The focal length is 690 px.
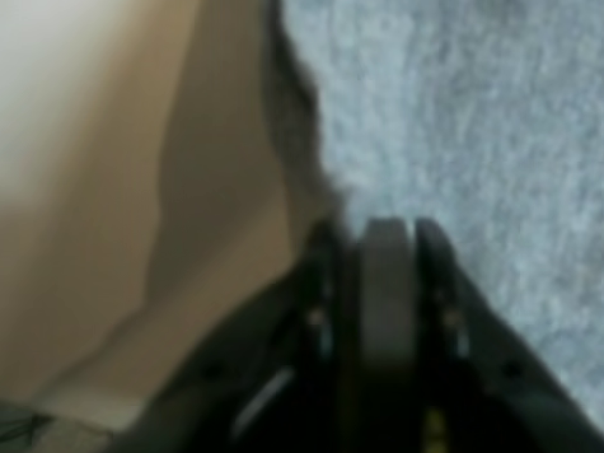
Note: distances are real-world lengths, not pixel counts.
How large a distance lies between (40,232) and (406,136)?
0.269 feet

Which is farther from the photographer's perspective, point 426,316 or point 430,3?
point 430,3

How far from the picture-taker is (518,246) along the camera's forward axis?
0.475ft

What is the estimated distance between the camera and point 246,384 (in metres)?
0.081

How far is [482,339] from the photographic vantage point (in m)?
0.088

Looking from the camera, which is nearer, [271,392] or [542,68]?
[271,392]

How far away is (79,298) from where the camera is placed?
157 mm

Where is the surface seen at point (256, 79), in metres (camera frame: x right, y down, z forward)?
(-0.010, -0.032, 0.160)

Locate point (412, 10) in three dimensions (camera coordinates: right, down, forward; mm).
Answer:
(24, -45, 148)

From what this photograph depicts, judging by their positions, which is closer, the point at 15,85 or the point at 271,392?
the point at 271,392

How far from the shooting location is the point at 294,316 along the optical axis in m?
0.094

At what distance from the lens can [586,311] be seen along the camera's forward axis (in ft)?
0.466

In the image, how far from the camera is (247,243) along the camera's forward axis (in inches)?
6.23

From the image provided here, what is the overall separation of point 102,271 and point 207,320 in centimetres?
2.5

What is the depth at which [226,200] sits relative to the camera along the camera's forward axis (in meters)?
0.159

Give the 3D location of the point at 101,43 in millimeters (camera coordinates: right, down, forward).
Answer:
(-43, -39, 160)

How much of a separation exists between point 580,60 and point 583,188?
0.028 m

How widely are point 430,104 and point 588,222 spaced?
0.043m

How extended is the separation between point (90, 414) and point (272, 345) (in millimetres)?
84

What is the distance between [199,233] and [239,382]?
0.261 ft

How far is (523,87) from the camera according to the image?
149 millimetres
